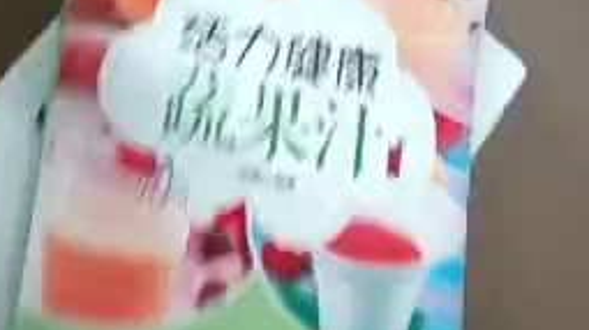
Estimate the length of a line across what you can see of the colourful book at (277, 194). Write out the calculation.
Real size ~ 17.5 cm
Endpoints: (41, 173), (464, 211)
Size in pixels = sqrt((464 - 41)**2 + (211 - 173)**2) = 425 px
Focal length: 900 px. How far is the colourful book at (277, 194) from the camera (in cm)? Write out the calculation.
Depth = focal length * real size / size in pixels = 900 * 17.5 / 425 = 37.1 cm
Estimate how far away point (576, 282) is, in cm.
44.9
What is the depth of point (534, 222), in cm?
44.7
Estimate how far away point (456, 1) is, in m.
0.39
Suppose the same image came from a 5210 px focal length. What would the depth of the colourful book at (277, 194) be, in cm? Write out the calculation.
Depth = focal length * real size / size in pixels = 5210 * 17.5 / 425 = 214.5 cm
